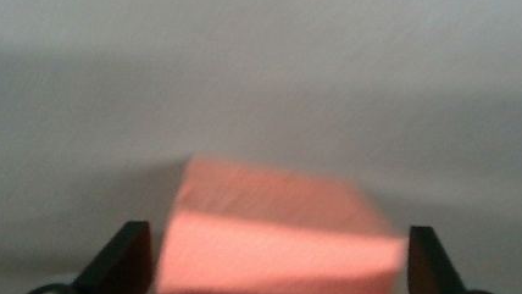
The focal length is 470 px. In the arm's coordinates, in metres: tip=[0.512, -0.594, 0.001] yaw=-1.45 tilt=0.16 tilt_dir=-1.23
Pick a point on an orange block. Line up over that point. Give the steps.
Orange block: at (270, 266)
Going straight down, the gripper lands at: (280, 255)
Offset right in the image ≈ -0.005 m
Offset up in the image ≈ 0.014 m (measured parallel to the ground, though from here the point appears below the landing spot)
Image right, in the arm's axes = (cos(yaw), sin(yaw)) = (cos(-1.45), sin(-1.45)) = (0.121, -0.993)
Image up, in the arm's axes = (-sin(yaw), cos(yaw)) = (0.993, 0.121)
Move = offset right × image right + offset up × image up = -0.005 × (0.121, -0.993) + 0.014 × (0.993, 0.121) = (0.013, 0.007) m
Target = tip + move = (0.512, -0.594) + (0.013, 0.007) = (0.525, -0.587) m
Length of the move = √(0.013² + 0.007²) = 0.015 m
Lined up before the move (within 0.02 m)? 0.015 < 0.02, so yes
